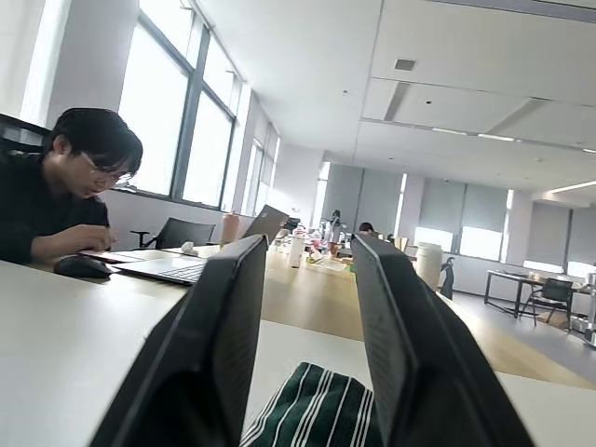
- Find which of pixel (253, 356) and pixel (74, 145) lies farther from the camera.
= pixel (74, 145)
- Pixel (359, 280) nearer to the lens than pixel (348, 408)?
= Yes.
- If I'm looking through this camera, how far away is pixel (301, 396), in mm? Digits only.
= 265
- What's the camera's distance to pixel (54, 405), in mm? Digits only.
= 230
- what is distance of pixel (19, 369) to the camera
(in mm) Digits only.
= 261
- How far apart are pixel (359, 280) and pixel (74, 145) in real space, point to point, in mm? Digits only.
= 964
